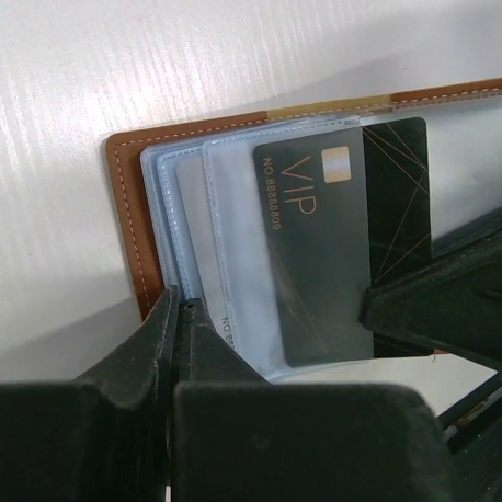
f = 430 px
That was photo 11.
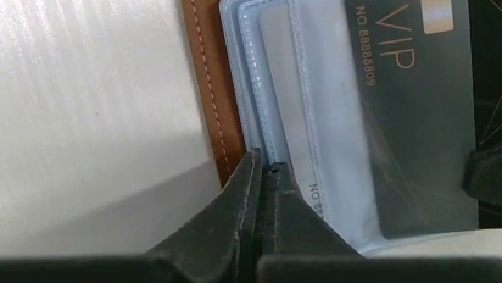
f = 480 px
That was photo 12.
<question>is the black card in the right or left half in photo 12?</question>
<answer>right</answer>
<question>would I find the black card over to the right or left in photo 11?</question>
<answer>right</answer>
